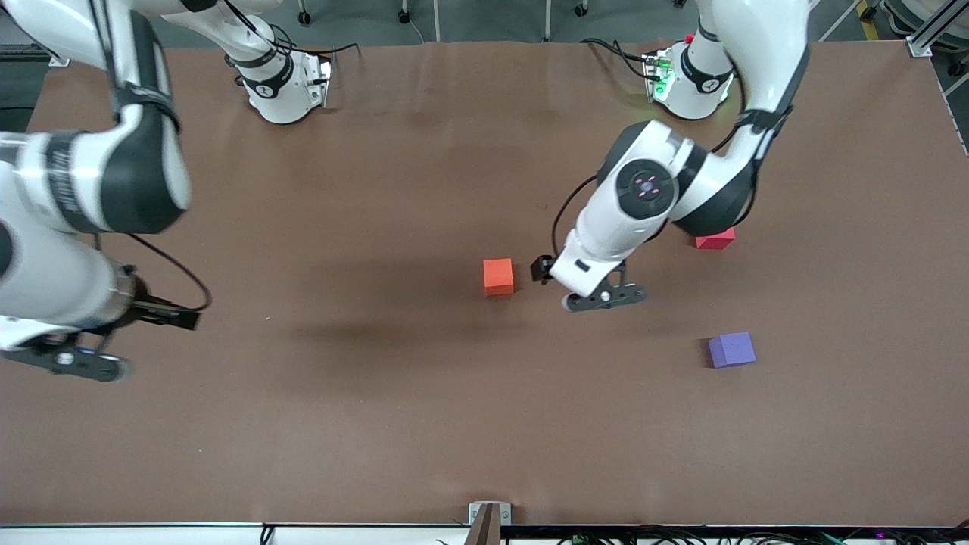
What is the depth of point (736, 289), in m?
1.119
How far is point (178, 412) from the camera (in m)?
1.043
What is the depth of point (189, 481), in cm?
99.5
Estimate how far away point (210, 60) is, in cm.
137.0
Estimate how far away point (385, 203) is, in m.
1.209
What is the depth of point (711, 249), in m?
1.139
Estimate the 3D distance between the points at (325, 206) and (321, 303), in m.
0.245
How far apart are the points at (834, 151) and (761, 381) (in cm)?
63.7
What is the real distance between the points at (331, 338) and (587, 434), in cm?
58.3
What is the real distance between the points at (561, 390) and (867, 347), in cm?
66.0
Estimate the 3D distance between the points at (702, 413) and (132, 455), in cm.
116.1
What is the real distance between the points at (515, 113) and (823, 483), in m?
1.053
